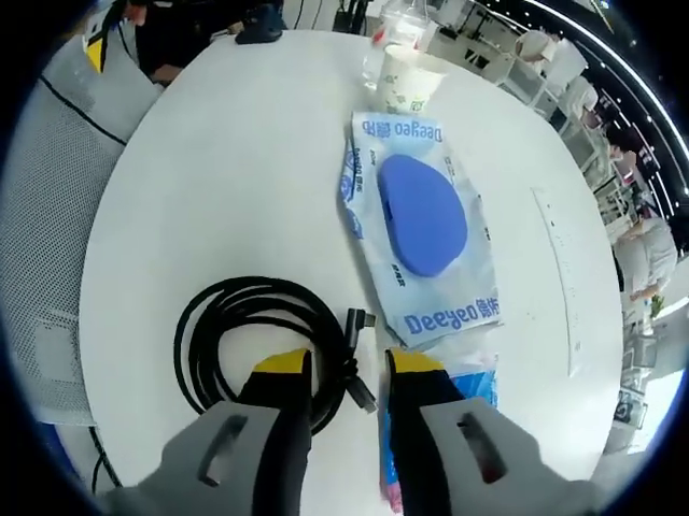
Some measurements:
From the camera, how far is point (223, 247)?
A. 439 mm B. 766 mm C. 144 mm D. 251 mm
C
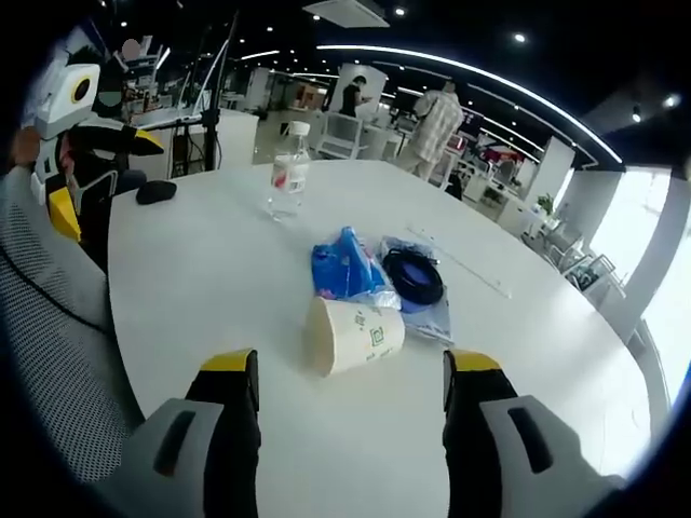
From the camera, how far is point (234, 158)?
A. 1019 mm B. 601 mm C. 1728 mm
C
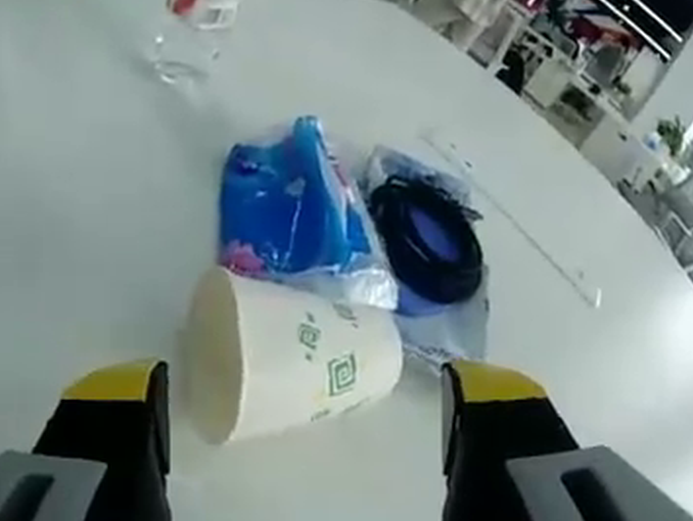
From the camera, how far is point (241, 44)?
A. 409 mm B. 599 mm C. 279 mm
A
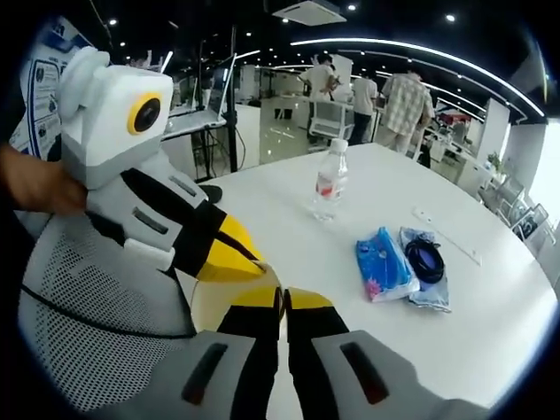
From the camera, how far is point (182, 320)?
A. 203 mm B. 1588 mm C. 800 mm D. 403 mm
A
